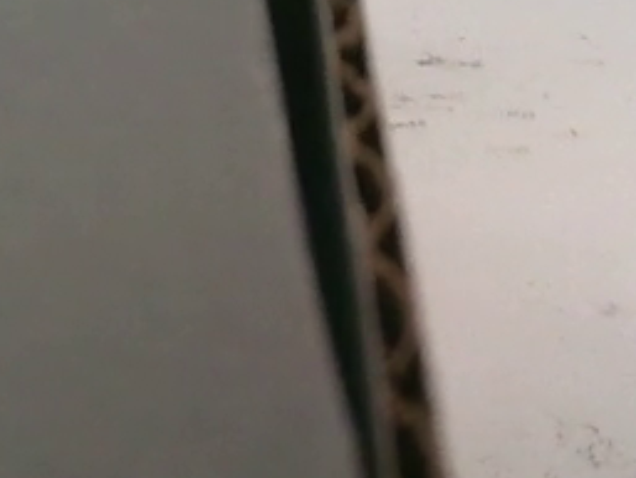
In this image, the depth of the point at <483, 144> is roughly 29.7 cm.
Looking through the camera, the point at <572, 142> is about 30.2 cm away.
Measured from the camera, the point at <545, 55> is 32.1 cm away.
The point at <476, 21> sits 32.6 cm from the camera.
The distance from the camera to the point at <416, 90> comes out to 30.6 cm.
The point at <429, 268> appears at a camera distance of 27.0 cm.
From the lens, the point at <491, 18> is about 32.8 cm away.
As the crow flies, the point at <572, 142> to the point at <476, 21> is 5.5 cm.
